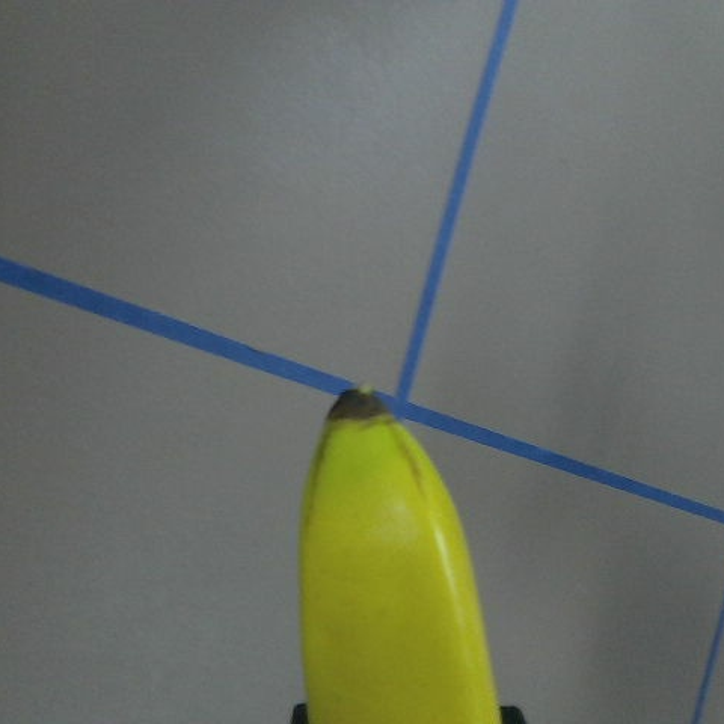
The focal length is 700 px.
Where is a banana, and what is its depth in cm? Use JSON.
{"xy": [392, 629], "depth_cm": 11.8}
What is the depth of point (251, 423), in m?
0.37
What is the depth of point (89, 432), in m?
0.33
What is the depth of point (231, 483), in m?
0.36
